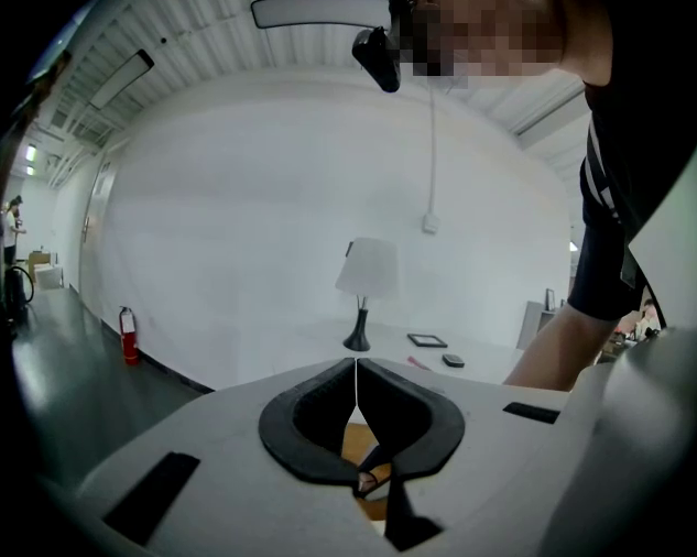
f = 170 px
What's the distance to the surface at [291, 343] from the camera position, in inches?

19.3 in, roughly.

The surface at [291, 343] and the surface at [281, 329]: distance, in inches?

Looks like 14.9 in.

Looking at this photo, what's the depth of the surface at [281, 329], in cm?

About 82.2 cm.

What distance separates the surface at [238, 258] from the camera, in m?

It's about 0.790 m away.

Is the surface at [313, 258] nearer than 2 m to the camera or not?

Yes.

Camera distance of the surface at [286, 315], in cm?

Somewhere near 82.0 cm.

